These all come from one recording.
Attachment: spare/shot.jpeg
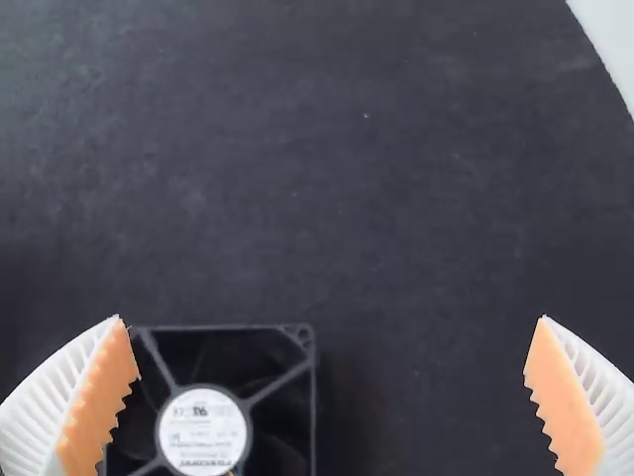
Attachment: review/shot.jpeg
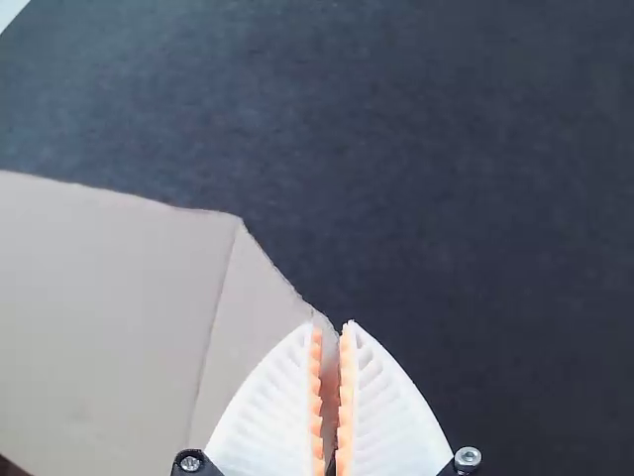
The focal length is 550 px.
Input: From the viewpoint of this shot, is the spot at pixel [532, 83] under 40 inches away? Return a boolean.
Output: true
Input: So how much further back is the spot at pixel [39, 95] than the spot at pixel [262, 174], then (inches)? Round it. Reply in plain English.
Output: The distance from the camera to the spot at pixel [39, 95] exceeds that to the spot at pixel [262, 174] by 4 inches.
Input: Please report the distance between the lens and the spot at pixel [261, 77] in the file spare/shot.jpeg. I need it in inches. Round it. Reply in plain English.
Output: Relative to the camera, the spot at pixel [261, 77] in the file spare/shot.jpeg sits at a depth of 13 inches.
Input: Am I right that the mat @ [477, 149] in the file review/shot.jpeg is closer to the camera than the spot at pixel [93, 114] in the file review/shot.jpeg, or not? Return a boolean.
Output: true
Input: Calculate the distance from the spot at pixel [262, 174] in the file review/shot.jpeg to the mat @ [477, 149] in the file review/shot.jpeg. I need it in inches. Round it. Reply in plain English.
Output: A straight line from the spot at pixel [262, 174] in the file review/shot.jpeg to the mat @ [477, 149] in the file review/shot.jpeg would be 6 inches long.
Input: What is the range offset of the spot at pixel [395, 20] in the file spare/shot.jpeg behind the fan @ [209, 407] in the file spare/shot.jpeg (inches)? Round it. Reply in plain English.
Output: Along the depth axis, the spot at pixel [395, 20] in the file spare/shot.jpeg lies beyond the fan @ [209, 407] in the file spare/shot.jpeg by 6 inches.
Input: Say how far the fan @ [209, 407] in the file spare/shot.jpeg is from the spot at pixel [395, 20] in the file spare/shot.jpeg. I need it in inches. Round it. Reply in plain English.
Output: In the real scene, the fan @ [209, 407] in the file spare/shot.jpeg and the spot at pixel [395, 20] in the file spare/shot.jpeg are separated by 12 inches, point to point.
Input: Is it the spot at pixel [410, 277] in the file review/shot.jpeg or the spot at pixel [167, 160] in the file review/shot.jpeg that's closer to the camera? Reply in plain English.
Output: Of the spot at pixel [410, 277] in the file review/shot.jpeg and the spot at pixel [167, 160] in the file review/shot.jpeg, the lower depth value goes to the spot at pixel [410, 277] in the file review/shot.jpeg.
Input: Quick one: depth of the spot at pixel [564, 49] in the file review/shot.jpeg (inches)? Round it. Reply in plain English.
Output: The z-distance from the camera to the spot at pixel [564, 49] in the file review/shot.jpeg is 16 inches.
